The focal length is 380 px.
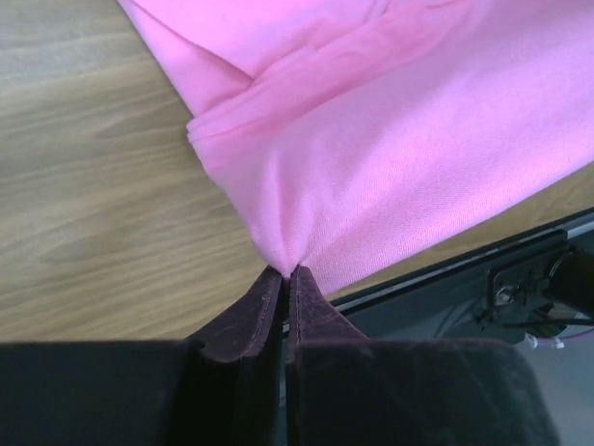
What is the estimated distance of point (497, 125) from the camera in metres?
0.152

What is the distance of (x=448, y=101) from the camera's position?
0.150 m

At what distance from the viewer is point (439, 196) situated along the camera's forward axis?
0.145 m

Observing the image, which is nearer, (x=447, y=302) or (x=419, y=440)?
(x=419, y=440)

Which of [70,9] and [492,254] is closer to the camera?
[70,9]

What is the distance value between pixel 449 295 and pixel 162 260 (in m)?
0.281

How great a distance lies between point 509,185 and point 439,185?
0.100 feet

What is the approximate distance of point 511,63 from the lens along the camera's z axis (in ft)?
0.515

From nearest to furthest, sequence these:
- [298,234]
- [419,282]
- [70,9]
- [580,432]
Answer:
1. [298,234]
2. [70,9]
3. [419,282]
4. [580,432]

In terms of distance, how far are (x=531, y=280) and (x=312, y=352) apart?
0.462 m

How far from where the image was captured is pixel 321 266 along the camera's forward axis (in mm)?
140

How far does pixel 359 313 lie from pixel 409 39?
0.230m

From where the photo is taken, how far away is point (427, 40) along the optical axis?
0.262 meters

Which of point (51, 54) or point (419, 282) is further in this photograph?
point (419, 282)

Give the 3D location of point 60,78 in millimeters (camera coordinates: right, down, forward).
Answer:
(-140, -85, 225)

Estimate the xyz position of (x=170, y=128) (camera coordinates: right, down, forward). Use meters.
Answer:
(-0.084, -0.062, 0.252)

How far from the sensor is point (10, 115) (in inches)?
8.75

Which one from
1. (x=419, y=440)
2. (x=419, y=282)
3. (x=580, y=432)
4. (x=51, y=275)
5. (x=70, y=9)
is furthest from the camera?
(x=580, y=432)

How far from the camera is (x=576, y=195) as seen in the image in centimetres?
40.1

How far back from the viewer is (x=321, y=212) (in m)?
0.135

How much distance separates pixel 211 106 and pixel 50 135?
99 mm

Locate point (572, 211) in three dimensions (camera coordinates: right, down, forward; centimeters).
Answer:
(30.4, -1.2, 40.8)

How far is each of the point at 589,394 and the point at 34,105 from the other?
0.673 meters
